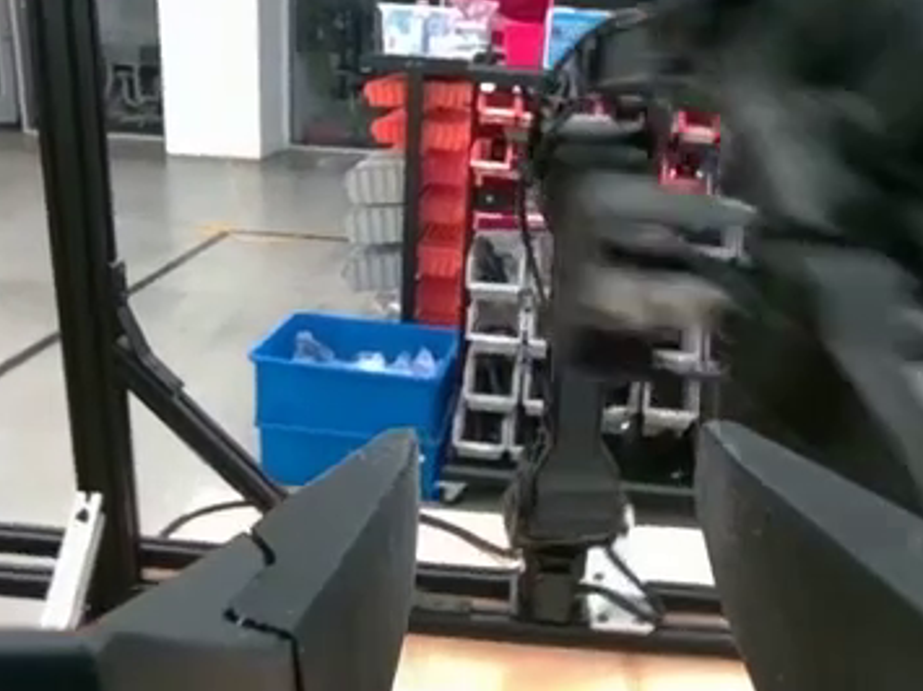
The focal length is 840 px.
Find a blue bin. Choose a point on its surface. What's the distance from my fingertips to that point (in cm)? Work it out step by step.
Where the fingertips would meet: pixel (555, 456), depth ≈ 10.9 cm
Blue bin: pixel (328, 398), depth ≈ 231.0 cm
Ahead = object depth − fingertip depth = 231.0 − 10.9 = 220.1 cm
Right of the fingertips ≈ -40.8 cm
Down from the fingertips ≈ 21.7 cm
Straight-line distance = √(ahead² + right² + down²) = √(220.1² + (-40.8)² + 21.7²) = 224.9 cm
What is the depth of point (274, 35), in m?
5.527
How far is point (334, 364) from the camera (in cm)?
230.0
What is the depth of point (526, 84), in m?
2.135
